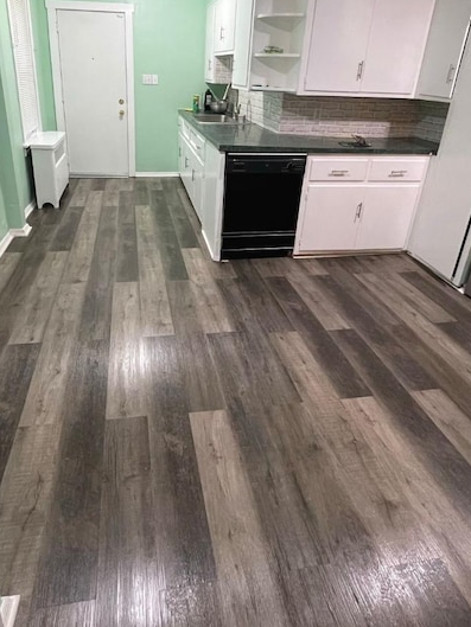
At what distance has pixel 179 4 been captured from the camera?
13.8 ft

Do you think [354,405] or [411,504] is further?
[354,405]

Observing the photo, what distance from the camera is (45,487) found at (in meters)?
1.60

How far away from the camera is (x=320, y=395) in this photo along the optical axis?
2164mm

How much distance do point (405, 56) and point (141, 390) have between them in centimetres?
323

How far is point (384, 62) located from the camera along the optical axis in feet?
9.93

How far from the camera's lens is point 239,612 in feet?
4.58

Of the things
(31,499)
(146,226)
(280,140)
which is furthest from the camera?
(146,226)

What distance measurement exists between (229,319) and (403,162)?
1987 millimetres

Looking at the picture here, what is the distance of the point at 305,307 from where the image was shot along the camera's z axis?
2.83m

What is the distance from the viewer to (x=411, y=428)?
2.04 m

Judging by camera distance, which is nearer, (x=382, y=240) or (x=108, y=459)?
(x=108, y=459)

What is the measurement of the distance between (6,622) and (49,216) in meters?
3.44

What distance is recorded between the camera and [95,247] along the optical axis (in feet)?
10.9

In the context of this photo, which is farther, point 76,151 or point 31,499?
point 76,151

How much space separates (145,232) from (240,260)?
996 mm

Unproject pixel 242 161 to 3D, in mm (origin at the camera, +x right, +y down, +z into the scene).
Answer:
(50, -1165, 2863)

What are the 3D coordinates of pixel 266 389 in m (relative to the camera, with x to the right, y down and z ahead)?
(0.14, 0.35, 2.15)

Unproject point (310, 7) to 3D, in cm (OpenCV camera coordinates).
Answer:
(57, -232, 270)

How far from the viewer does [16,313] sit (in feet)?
8.08

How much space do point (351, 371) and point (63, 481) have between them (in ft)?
4.94

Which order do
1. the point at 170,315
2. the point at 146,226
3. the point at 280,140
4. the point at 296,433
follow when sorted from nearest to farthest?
the point at 296,433, the point at 170,315, the point at 280,140, the point at 146,226

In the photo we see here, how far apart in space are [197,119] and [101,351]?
120 inches
